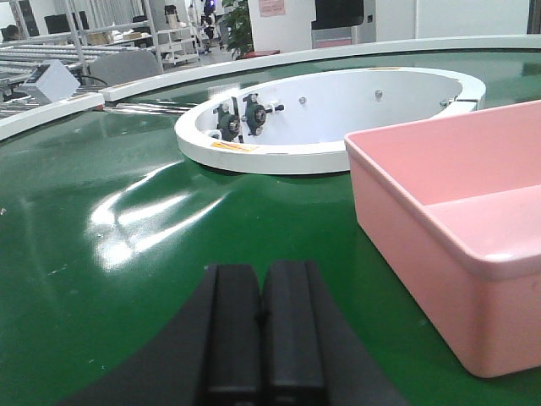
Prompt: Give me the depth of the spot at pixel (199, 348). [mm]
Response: 83 mm

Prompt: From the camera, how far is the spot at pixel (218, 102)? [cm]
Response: 93.7 cm

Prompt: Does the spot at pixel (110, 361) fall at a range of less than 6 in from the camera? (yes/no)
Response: no

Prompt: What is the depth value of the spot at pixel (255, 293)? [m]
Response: 0.107 m

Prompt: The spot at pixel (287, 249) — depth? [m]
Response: 0.433 m

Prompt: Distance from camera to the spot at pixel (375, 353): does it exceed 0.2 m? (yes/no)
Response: yes

